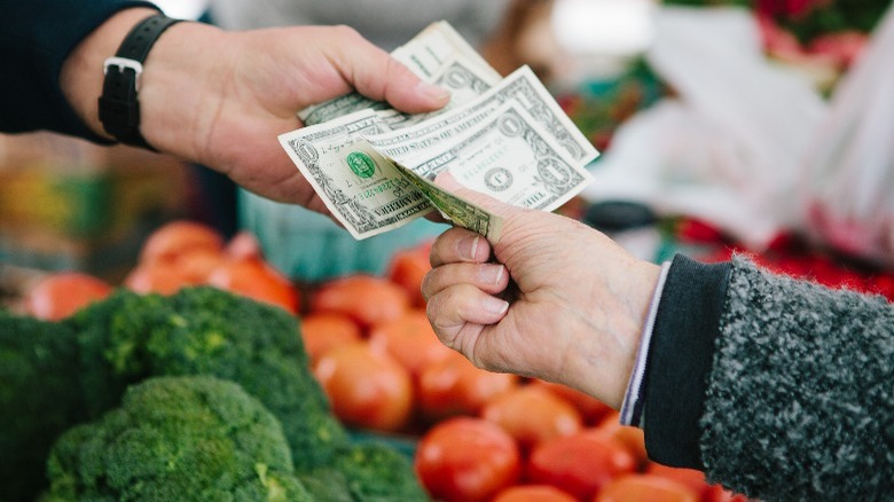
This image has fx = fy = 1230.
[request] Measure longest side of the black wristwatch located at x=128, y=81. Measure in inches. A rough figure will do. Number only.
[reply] 3
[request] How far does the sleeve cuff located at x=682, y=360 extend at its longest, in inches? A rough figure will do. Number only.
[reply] 4
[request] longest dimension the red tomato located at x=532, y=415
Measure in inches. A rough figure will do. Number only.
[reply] 3
